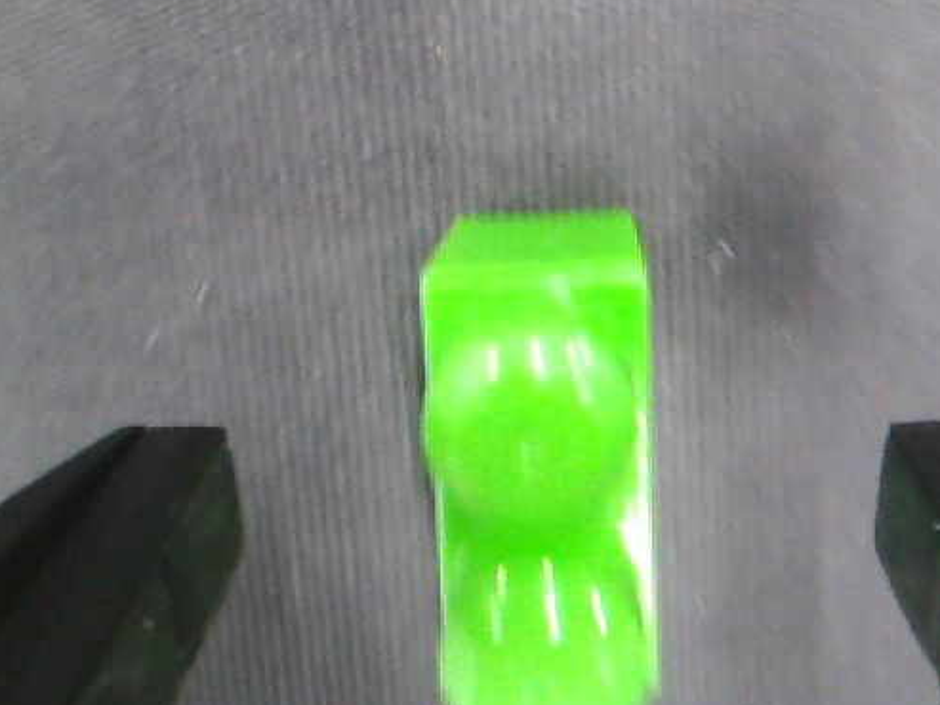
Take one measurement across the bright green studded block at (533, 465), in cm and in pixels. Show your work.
Physical size ≈ 2.9 cm
Opposite edges: (428, 468), (651, 462)
Size in the image = √((651 − 428)² + (468 − 462)²) = 223 px
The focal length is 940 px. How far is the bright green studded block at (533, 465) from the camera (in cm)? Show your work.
Distance = focal length × physical size / size in the image = 940 × 2.9 / 223 = 12.2 cm
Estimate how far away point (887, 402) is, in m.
0.153
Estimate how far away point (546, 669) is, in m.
0.120
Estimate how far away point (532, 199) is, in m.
0.151
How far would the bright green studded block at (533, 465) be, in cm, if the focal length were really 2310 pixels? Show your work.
Distance = focal length × physical size / size in the image = 2310 × 2.9 / 223 = 30.0 cm
